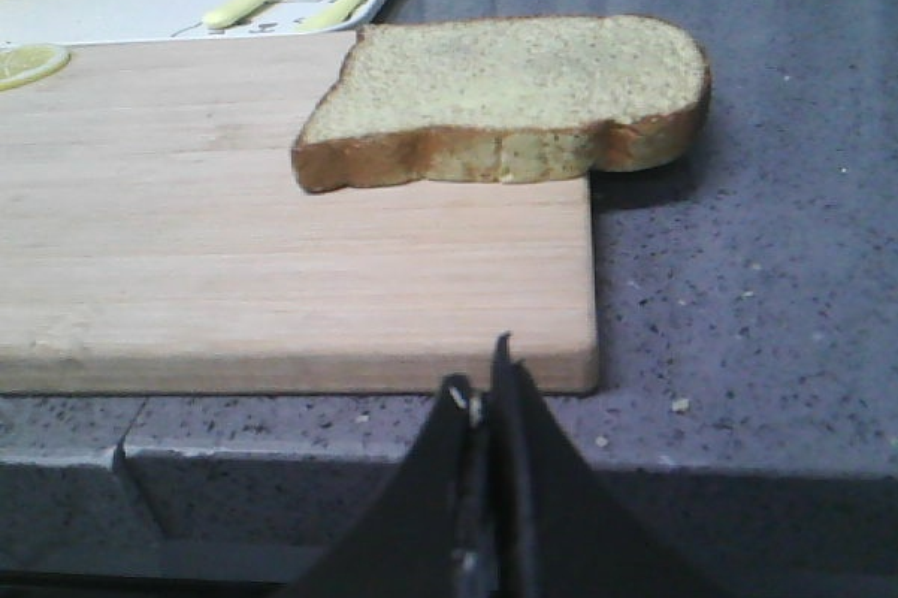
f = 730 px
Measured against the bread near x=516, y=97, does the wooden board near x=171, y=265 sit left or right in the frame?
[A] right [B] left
B
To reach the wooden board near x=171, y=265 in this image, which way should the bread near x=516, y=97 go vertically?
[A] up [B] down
B
